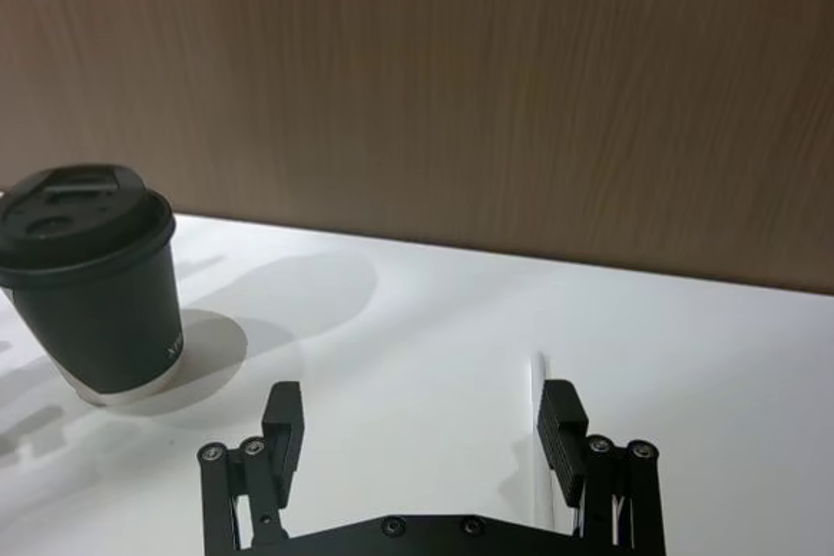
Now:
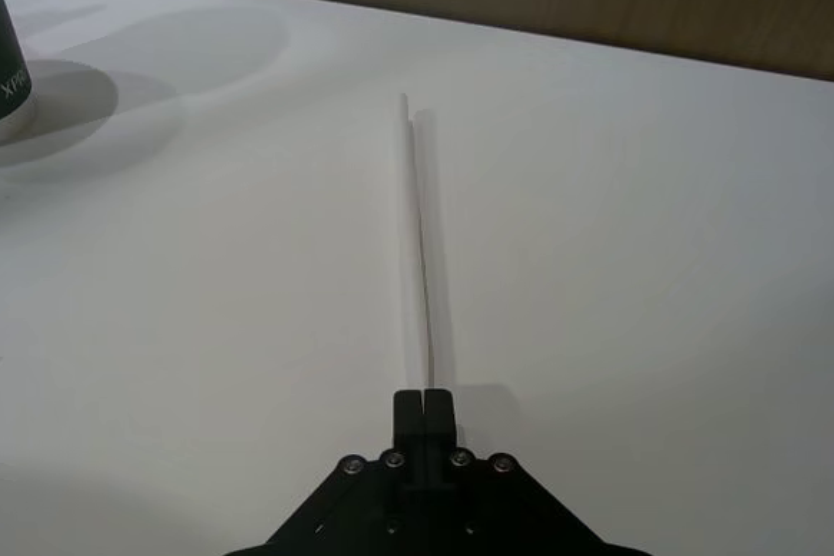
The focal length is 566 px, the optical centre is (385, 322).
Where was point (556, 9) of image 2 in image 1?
[603, 245]
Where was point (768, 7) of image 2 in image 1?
[784, 242]
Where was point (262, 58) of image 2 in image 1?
[361, 298]
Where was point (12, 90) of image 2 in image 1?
[174, 350]
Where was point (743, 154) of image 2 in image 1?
[790, 367]
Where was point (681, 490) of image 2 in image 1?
out of view
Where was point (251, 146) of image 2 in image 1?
[365, 384]
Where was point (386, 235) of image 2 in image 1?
[493, 466]
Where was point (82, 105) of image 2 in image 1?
[219, 351]
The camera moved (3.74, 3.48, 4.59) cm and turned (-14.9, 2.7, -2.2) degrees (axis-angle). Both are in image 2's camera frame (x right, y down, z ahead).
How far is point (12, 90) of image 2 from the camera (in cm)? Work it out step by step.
In image 1: (174, 350)
Lens distortion: small
With the camera's turn undone = (174, 350) rotated by (14.9, -2.7, 2.2) degrees = (139, 191)
Shift in x = 139 − 12 = 127 px
Pixels from centre = 139 − 385 = -246 px
Depth = (focal length × move right − pixels from centre × move ahead) ÷ shift = (566 × 3.74 − (-246) × 4.59) ÷ 127 = (2116.84 − (-1129.14)) ÷ 127 = 3245.98 ÷ 127 = 25.6 cm
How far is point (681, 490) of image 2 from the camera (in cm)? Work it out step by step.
In image 1: out of view, so can't triangulate
Depth ≈ 17.6 cm
